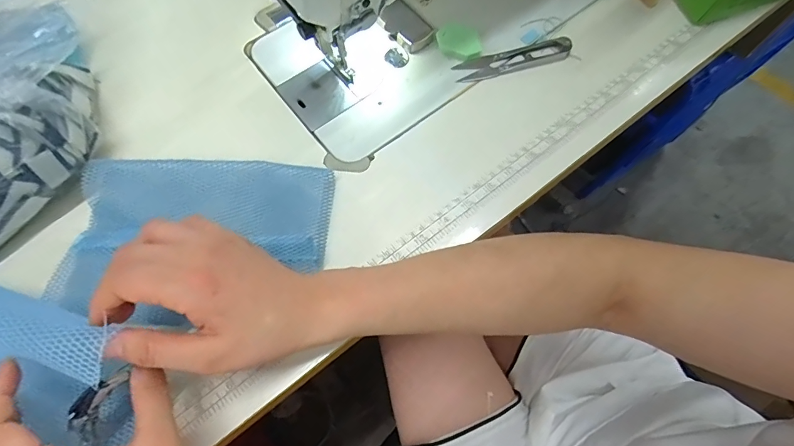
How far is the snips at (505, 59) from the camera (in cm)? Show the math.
Edges: (453, 70), (571, 41)
Actual size ~ 12.0 cm
Apparent size = sqrt((571 - 453)**2 + (70 - 41)**2) = 122 px
Focal length ~ 410 px
Distance from the camera = focal length * actual size / apparent size = 410 * 12.0 / 122 = 40.3 cm
